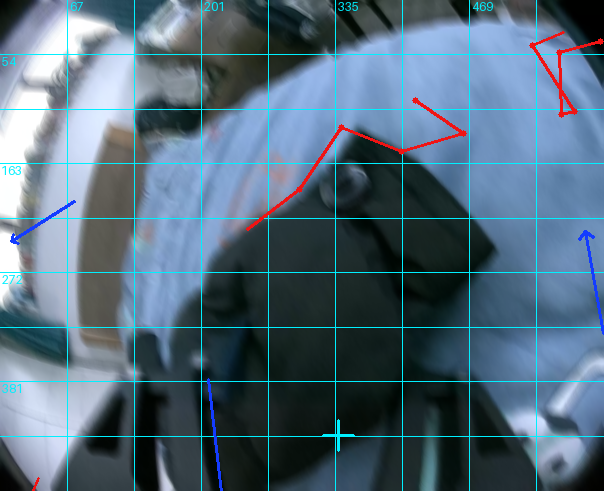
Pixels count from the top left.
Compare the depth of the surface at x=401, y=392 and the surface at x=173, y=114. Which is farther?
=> surface at x=173, y=114
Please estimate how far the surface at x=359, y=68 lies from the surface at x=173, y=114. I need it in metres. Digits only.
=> 1.333
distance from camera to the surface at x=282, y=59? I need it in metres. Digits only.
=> 1.068
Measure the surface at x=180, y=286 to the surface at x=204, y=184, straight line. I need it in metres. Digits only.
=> 0.184
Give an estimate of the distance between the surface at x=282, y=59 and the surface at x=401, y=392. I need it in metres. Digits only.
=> 1.615
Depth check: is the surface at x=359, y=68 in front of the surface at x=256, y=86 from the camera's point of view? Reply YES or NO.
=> YES
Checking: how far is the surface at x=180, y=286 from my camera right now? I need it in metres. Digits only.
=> 0.375
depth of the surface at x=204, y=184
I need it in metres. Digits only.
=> 0.376
